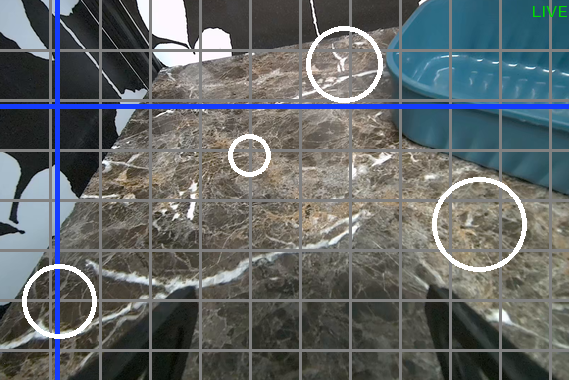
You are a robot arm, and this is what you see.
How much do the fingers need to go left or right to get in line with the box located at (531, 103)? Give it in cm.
20.8 centimeters right

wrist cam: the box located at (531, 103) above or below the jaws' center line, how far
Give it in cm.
3.3 centimeters up

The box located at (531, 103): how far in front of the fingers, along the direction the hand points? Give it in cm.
16.3 centimeters

